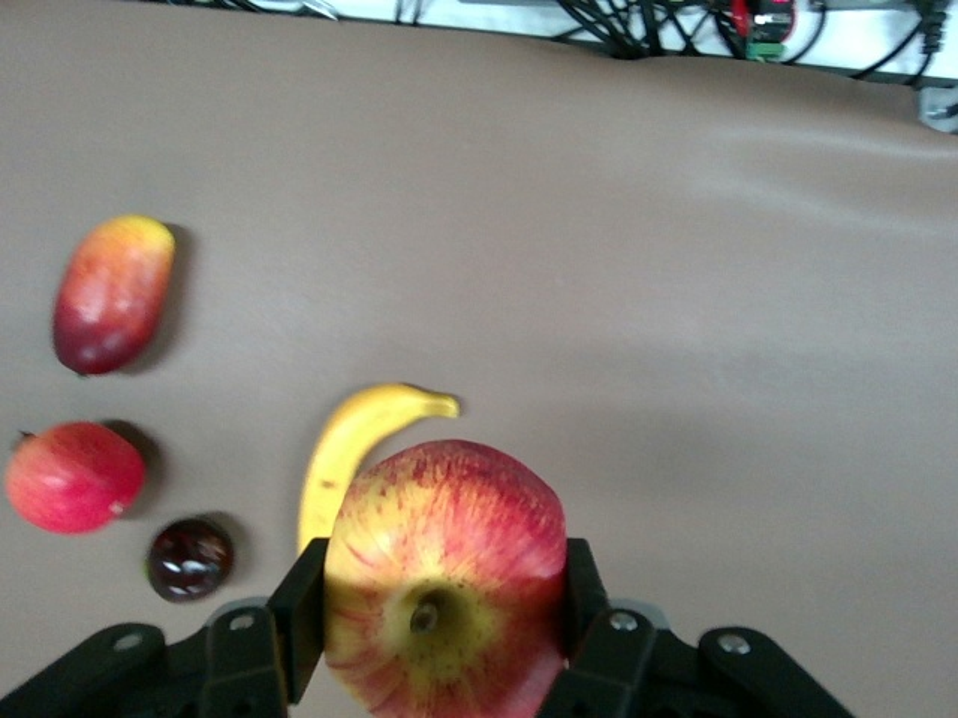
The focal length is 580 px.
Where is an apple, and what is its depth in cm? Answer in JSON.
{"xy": [446, 552], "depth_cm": 13.3}
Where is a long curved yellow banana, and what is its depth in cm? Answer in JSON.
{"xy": [380, 410], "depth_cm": 43.0}
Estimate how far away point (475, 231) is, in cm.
46.1
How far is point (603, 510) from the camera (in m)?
0.48
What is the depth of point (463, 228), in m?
0.46
